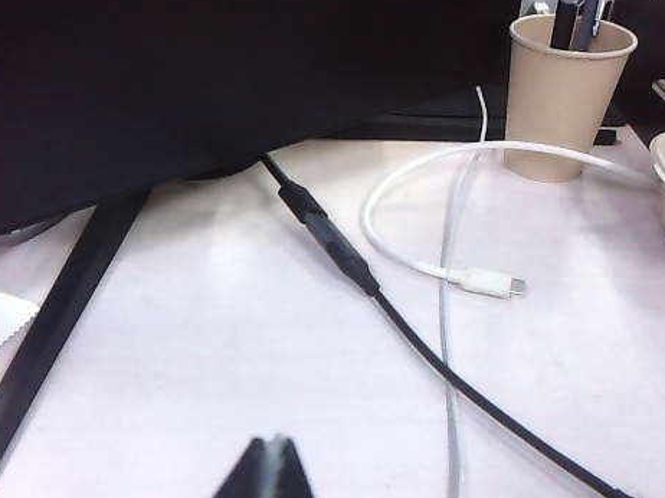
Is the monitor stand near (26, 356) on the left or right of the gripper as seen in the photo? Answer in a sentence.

With respect to the fingers, the monitor stand near (26, 356) is located on the left.

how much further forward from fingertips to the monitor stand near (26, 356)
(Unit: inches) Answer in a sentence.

For the fingertips to be even with the monitor stand near (26, 356), the arm must advance 6.2 inches.

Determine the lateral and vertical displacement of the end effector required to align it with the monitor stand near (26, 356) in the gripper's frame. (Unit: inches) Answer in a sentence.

In the gripper's own frame, pointing the fingers straight at the monitor stand near (26, 356) calls for a shift of 5.2 inches left and 4.9 inches down.

